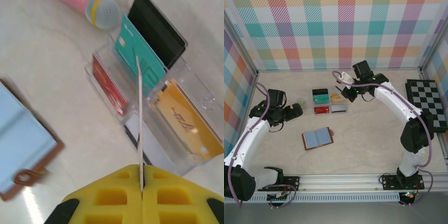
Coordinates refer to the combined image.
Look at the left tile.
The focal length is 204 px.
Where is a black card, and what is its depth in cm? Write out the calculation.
Position in the image: (159, 28)
Opposite edges: (143, 37), (166, 19)
Apparent span = √((166 − 143)² + (37 − 19)²) = 29 px
Real span ≈ 3.4 cm
Distance from the camera = focal length × real span / apparent span = 204 × 3.4 / 29 = 23.9 cm
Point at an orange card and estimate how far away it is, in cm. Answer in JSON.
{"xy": [188, 121], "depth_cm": 21.6}
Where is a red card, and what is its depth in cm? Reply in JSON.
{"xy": [109, 88], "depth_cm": 28.4}
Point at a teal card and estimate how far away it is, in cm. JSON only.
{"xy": [141, 58], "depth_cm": 24.9}
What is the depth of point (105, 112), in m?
0.311
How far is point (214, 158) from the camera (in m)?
0.291
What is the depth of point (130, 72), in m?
0.274
